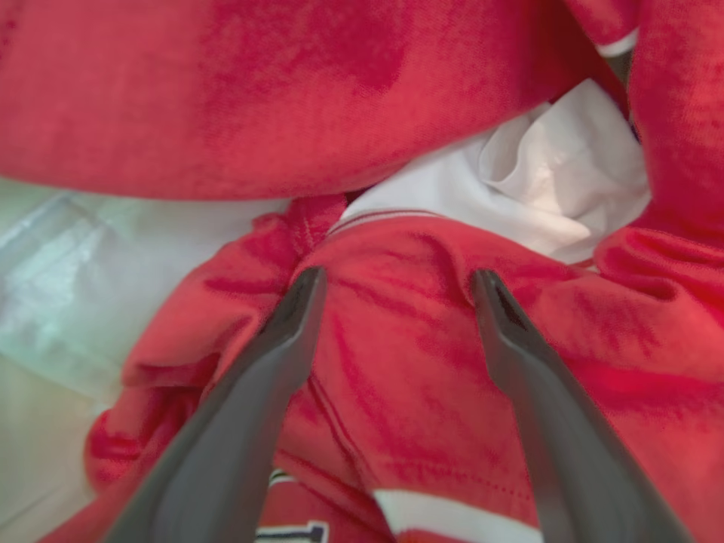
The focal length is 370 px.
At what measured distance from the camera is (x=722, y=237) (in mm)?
91

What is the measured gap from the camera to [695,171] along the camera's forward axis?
3.57 inches

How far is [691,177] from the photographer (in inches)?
3.63

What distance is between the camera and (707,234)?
0.311 ft

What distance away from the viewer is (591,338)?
0.340ft

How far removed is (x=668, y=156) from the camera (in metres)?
0.093

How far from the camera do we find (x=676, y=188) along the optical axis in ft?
0.319
